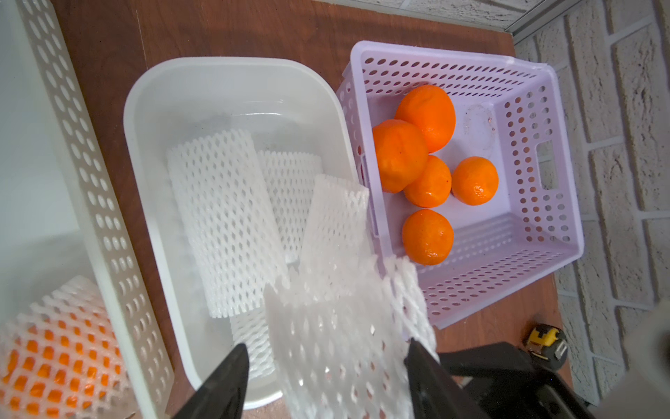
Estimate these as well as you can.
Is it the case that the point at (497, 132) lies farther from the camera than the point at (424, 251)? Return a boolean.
True
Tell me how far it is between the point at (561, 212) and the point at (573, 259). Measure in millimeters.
Approximately 64 mm.
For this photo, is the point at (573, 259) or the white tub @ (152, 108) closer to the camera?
The white tub @ (152, 108) is closer to the camera.
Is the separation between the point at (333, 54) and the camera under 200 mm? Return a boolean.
False
